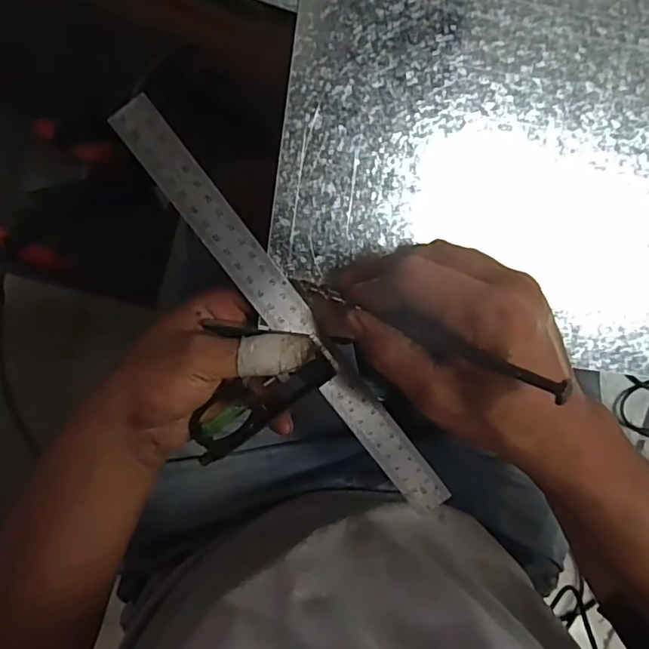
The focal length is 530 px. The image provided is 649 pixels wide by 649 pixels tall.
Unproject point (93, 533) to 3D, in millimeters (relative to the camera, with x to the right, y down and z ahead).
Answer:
(-133, 120, 306)

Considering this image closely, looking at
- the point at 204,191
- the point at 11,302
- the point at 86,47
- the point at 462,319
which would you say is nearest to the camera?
the point at 462,319

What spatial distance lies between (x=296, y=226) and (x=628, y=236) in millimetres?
205

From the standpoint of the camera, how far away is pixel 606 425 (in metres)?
0.28

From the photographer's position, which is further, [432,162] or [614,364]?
[614,364]

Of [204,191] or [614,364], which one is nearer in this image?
[204,191]

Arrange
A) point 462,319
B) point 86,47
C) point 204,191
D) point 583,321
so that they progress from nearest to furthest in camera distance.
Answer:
1. point 462,319
2. point 204,191
3. point 583,321
4. point 86,47

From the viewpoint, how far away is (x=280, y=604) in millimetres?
301

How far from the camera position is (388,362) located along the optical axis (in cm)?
26.0

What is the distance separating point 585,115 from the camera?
31.5 centimetres

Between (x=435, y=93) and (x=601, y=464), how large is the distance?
0.717ft

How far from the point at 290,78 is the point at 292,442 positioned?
28.3cm

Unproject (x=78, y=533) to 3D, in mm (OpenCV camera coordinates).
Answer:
(-138, 117, 300)

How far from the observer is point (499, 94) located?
1.011ft

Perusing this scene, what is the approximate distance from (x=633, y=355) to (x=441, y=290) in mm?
182

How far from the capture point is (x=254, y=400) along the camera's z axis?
0.32 meters

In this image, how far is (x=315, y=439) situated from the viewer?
0.46 meters

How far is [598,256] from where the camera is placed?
0.33 metres

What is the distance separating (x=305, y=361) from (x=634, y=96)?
0.25 m

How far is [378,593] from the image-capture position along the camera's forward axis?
310mm

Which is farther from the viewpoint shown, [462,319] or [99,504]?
[99,504]

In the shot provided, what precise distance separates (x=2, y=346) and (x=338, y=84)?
867mm

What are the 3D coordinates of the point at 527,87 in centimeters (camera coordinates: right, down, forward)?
(11.8, -13.8, 30.9)
